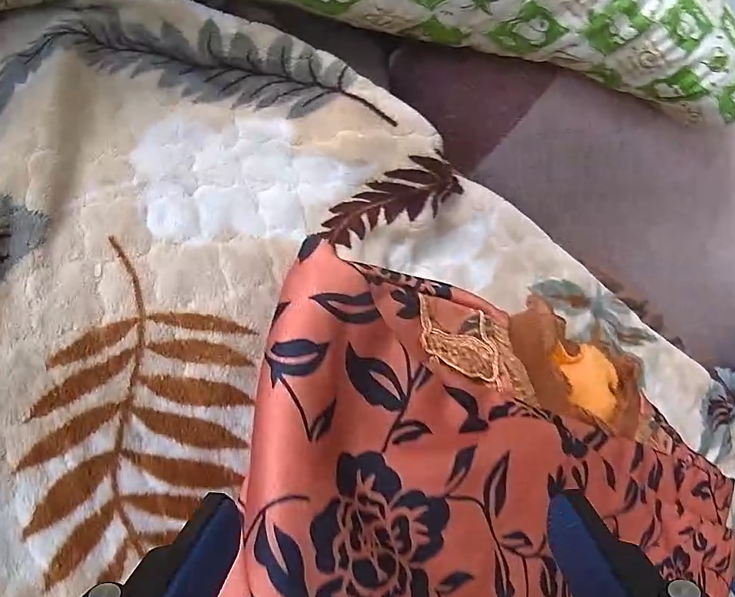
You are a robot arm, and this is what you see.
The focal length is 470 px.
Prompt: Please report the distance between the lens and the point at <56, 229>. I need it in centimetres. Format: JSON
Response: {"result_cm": 19.7}

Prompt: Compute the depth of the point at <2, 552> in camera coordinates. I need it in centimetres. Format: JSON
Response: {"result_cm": 12.9}

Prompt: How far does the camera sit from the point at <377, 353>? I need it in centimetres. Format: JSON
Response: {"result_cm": 21.0}

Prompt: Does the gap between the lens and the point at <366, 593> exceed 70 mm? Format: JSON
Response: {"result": true}

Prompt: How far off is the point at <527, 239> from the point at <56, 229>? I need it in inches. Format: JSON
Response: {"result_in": 12.9}

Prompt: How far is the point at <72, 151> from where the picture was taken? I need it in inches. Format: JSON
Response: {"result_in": 8.3}

